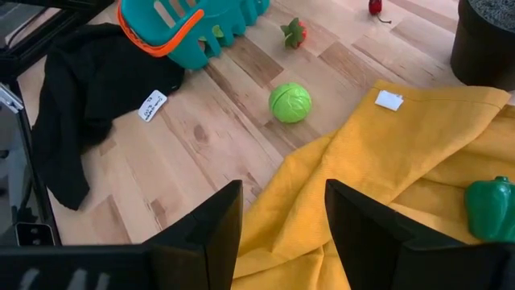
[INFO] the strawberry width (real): 0.030 meters
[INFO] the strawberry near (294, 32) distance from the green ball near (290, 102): 0.121 meters
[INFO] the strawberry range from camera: 0.363 meters
